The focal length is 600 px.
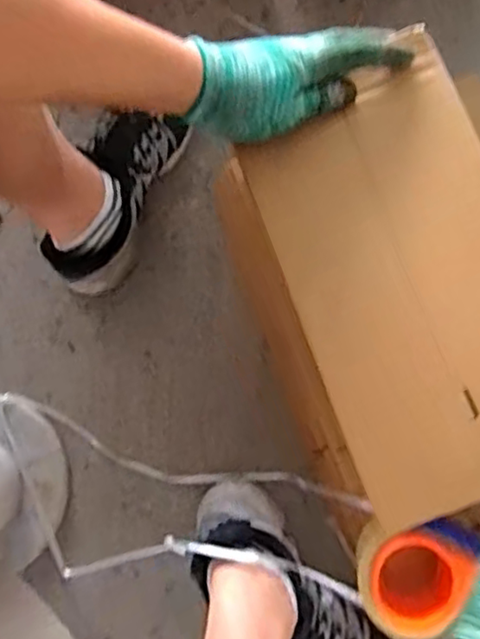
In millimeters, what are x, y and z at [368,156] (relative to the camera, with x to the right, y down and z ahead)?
(96, -122, 433)

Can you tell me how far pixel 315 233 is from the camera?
444mm

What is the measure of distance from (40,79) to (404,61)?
26.2cm

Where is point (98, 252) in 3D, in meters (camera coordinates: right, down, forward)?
(-0.152, -0.076, 0.669)

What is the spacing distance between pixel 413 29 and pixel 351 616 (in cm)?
57.5

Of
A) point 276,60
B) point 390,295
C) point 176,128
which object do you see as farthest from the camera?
point 176,128

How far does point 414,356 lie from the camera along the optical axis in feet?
1.477

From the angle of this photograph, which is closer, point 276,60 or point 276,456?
point 276,60

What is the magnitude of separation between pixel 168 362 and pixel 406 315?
0.383m

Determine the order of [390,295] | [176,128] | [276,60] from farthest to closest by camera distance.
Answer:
1. [176,128]
2. [390,295]
3. [276,60]

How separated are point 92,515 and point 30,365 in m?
0.186

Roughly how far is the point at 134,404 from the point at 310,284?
37.8 cm

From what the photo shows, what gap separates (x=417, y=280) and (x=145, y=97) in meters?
0.235

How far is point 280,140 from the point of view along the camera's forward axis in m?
0.437

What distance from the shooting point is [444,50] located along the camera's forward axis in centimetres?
73.1

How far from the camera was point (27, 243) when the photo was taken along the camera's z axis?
75.8 cm

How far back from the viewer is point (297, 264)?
1.481 feet

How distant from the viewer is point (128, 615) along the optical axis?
29.67 inches

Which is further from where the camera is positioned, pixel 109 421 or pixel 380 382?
pixel 109 421

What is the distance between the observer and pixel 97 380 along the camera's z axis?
30.12 inches

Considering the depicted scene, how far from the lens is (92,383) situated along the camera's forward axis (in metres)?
0.764

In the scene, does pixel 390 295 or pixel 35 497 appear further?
pixel 35 497

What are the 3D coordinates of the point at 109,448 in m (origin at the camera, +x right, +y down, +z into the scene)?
(-0.149, 0.144, 0.762)
